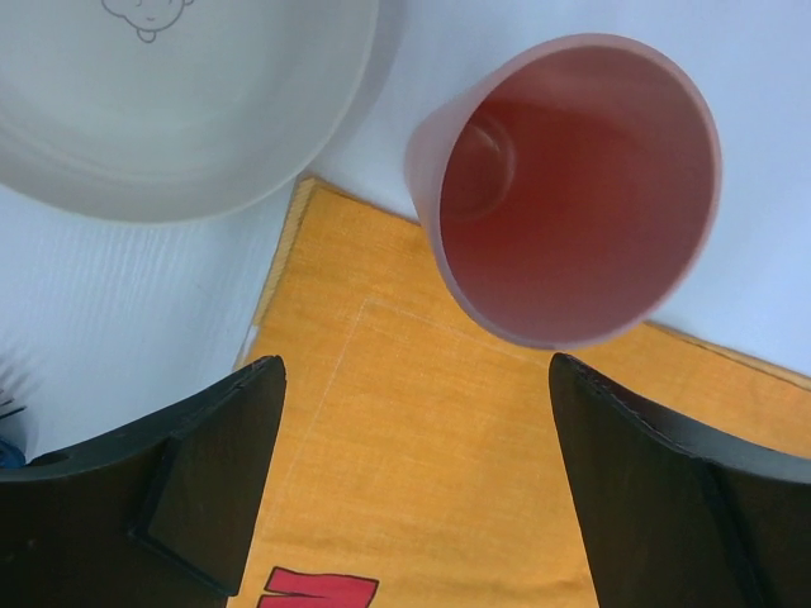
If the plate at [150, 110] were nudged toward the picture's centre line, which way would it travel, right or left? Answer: right
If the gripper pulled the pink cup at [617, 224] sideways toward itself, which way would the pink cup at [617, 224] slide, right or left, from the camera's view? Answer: left
